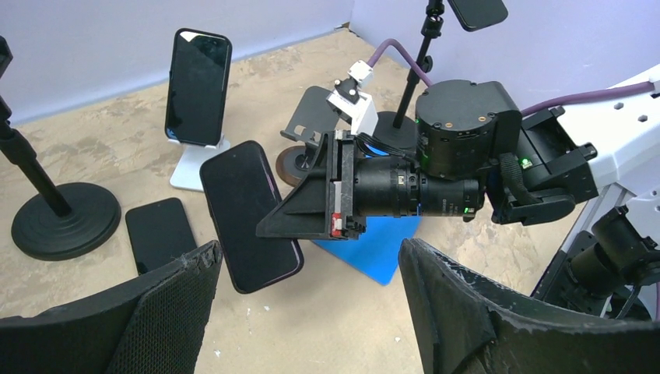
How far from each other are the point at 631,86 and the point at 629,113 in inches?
0.88

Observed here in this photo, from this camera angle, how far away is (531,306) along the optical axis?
0.081 metres

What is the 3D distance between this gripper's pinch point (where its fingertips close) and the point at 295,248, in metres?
0.180

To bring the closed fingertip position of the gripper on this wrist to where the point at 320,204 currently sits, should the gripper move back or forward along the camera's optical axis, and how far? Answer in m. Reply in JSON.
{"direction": "forward", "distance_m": 0.161}

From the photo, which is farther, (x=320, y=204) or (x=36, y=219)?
(x=36, y=219)

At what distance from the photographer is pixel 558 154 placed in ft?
0.858

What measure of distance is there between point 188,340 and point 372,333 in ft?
1.101

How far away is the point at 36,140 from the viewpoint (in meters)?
0.498

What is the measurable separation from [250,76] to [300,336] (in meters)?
0.526

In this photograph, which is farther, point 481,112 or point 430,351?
point 481,112

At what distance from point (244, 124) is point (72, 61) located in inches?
11.09

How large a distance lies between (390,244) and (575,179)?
273 mm

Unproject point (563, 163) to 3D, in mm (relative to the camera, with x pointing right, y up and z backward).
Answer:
(174, 21, -253)

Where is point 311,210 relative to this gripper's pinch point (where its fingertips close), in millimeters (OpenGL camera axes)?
(-14, 6, -161)

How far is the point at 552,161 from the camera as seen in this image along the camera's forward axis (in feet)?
0.846

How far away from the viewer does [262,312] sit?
1.315 feet

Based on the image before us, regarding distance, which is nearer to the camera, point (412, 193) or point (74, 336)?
point (74, 336)

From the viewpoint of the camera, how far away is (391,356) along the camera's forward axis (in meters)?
0.396

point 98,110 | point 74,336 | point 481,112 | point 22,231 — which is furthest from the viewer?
point 98,110

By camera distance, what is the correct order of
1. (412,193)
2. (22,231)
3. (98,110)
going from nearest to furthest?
(412,193)
(22,231)
(98,110)

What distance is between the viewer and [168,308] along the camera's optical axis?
0.098m

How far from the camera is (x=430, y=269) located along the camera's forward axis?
0.122m

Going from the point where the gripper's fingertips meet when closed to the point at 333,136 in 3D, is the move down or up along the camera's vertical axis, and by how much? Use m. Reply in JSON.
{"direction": "up", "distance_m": 0.074}

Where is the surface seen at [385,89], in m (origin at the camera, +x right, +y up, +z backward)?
(0.115, 0.227, -0.757)

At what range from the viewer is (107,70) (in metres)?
0.576

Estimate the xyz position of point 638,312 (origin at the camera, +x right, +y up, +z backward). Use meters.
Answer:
(0.444, -0.178, -0.485)

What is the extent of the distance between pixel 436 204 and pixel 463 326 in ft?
0.662
